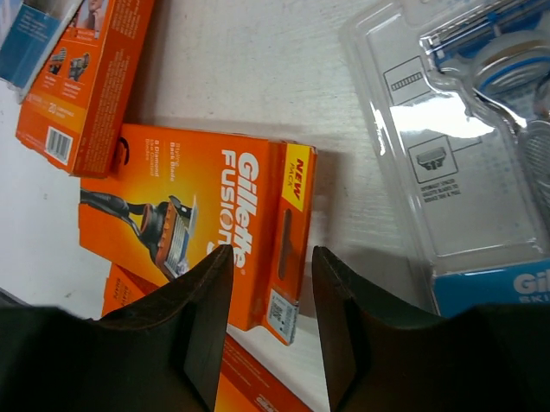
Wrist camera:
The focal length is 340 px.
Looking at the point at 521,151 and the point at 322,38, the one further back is the point at 322,38.
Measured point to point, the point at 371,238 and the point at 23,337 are fourteen centimetres apart.
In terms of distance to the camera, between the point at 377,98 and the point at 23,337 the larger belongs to the point at 377,98.
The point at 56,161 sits twenty-one centimetres from the camera.
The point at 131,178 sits twenty-two centimetres from the camera.
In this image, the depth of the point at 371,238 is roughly sixteen centimetres.
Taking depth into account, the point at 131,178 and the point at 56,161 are five centimetres apart.
